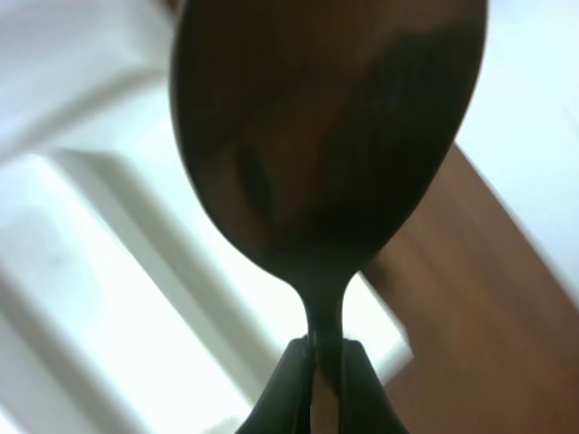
- What's the depth of the point at column 185, row 230 in this frame, in millimeters? Format: JSON
- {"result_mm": 314}
- How far is the point at column 129, row 71 to the tray at column 86, row 241, in millimeters? Format: JSON
- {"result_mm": 128}
- I want the one farther from the camera, the tray at column 86, row 241 or the point at column 480, row 410. Format: JSON
- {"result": "point at column 480, row 410"}
